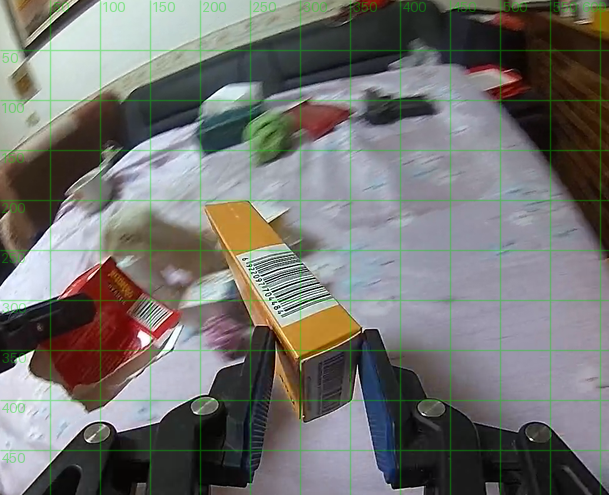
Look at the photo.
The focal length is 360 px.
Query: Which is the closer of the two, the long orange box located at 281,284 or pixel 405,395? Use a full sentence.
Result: Between pixel 405,395 and the long orange box located at 281,284, the nearer to the camera turns out to be pixel 405,395.
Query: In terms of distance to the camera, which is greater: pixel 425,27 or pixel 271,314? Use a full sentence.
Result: Of pixel 425,27 and pixel 271,314, the one sitting further away is pixel 425,27.
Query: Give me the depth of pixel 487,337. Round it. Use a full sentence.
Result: In this image, the depth of pixel 487,337 is roughly 20 cm.
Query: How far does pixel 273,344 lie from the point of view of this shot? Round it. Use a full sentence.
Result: From where the picture was taken, pixel 273,344 is about 11 cm away.
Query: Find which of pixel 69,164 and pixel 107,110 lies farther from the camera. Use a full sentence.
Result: Ranking pixel 69,164 and pixel 107,110 by depth, the farther comes out as pixel 107,110.
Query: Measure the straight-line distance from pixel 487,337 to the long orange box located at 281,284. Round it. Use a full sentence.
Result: The direct distance between pixel 487,337 and the long orange box located at 281,284 works out to 15 cm.
